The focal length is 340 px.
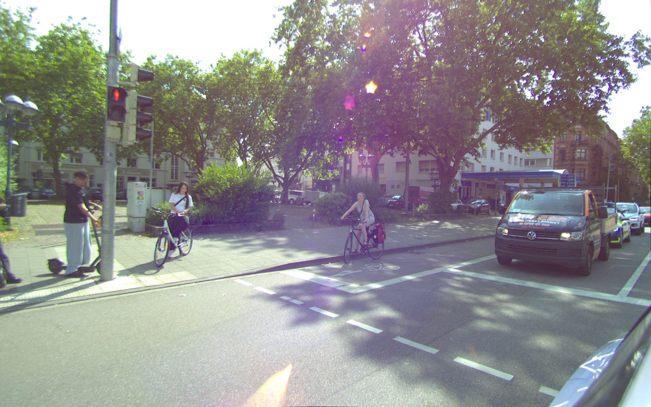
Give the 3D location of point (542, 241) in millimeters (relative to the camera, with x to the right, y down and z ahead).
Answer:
(4849, 874, 7366)

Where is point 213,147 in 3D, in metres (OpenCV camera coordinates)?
(-17.76, -8.28, 55.26)

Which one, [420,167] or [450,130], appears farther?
[420,167]

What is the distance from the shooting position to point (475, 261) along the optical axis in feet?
28.8

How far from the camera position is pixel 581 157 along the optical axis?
61381 mm

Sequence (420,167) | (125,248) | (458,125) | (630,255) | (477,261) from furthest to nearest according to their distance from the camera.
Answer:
1. (420,167)
2. (458,125)
3. (630,255)
4. (477,261)
5. (125,248)

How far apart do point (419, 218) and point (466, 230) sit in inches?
178

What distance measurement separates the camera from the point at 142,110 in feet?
20.6

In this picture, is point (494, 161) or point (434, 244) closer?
point (434, 244)

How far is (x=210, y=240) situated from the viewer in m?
9.92

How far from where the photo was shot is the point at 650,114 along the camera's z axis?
215 feet

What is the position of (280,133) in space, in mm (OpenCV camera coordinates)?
(-4742, -7399, 39315)

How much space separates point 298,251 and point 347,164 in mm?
54386

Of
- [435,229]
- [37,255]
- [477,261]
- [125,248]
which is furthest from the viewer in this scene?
[435,229]

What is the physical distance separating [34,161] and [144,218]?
50.9m

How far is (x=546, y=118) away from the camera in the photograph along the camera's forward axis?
23.2 m

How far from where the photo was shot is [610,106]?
2164cm

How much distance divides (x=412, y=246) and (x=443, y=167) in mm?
20331

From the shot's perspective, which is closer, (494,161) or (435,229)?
(435,229)

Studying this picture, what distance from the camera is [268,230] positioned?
12759 millimetres

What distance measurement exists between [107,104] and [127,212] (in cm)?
683

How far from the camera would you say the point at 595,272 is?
7527 mm

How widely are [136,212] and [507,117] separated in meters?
25.4
